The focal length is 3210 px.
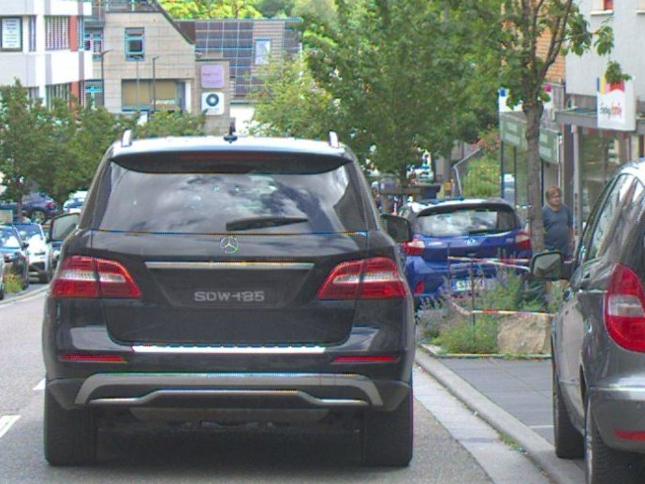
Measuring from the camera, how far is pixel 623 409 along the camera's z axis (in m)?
14.3

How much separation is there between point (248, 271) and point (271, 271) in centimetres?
17

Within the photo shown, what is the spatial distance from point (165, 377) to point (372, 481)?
4.63 ft

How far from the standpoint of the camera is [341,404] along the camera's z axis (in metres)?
15.6

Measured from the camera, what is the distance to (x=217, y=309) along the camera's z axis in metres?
15.8

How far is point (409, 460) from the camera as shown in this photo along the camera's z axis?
15924mm

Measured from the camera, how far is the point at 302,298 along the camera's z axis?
15.7 metres

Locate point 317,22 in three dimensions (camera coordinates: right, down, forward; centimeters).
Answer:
(-7, -345, 5069)

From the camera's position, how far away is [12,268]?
6214 centimetres

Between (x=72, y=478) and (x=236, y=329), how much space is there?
55.8 inches

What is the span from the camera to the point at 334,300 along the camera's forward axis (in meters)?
15.5

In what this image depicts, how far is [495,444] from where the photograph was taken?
62.1 ft

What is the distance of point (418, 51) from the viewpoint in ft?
162

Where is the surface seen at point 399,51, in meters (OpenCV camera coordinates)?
(1.17, -2.89, 49.14)

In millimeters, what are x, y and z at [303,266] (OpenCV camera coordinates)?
(-92, 119, 15629)
